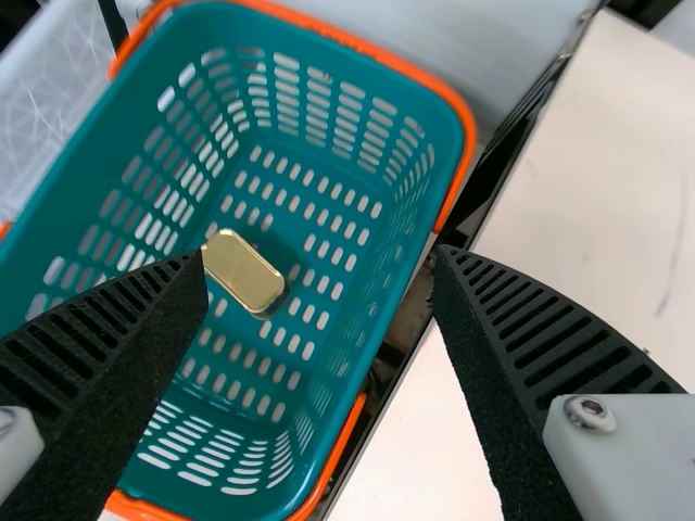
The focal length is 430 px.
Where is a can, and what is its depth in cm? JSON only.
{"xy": [244, 271], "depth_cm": 43.6}
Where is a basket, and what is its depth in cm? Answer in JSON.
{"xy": [197, 28], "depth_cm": 34.0}
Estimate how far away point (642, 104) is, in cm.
30.3
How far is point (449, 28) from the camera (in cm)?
46.0
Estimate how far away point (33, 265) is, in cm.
29.8
